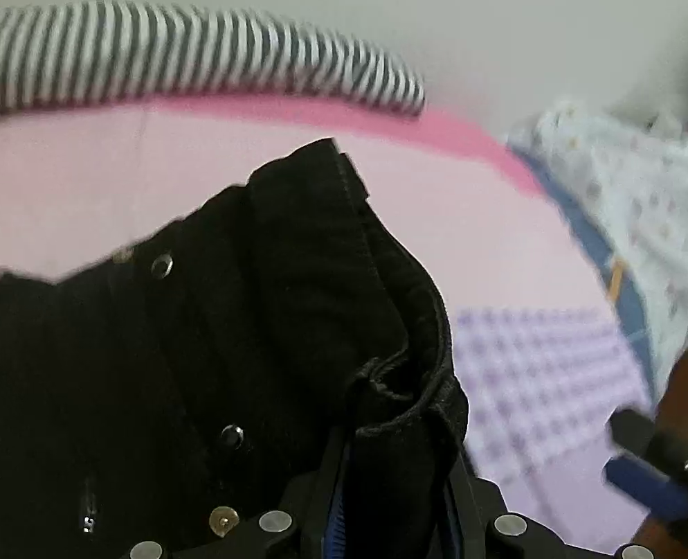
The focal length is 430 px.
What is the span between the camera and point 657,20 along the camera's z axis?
0.617m

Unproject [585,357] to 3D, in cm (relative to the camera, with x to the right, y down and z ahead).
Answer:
(24.1, 7.3, 37.2)

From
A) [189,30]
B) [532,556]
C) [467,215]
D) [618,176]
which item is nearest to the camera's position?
[532,556]

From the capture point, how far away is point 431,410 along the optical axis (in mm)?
90

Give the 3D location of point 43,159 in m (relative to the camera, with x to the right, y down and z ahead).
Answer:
(-0.245, -0.104, 0.274)

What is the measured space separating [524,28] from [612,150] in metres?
0.360

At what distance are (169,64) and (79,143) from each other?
11.7 centimetres

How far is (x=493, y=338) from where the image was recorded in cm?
33.1

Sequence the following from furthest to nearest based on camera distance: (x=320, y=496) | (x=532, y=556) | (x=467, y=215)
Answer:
(x=467, y=215), (x=320, y=496), (x=532, y=556)

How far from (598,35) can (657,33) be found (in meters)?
0.213

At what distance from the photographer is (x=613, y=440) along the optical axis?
0.129 meters

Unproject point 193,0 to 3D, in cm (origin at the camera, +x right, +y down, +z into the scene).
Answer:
(-19.0, -34.2, 41.4)

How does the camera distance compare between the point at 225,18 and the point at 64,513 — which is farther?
the point at 225,18

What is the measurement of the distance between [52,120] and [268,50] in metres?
0.227

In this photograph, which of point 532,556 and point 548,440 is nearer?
point 532,556

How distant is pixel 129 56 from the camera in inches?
12.54

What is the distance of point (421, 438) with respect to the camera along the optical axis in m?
0.088

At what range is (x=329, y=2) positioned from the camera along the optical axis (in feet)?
1.593

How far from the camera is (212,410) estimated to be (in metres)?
0.130

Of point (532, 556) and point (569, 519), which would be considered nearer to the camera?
point (532, 556)

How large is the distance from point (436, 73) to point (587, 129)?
0.399 metres

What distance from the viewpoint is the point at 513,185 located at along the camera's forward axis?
0.574 m

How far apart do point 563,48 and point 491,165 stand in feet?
1.191
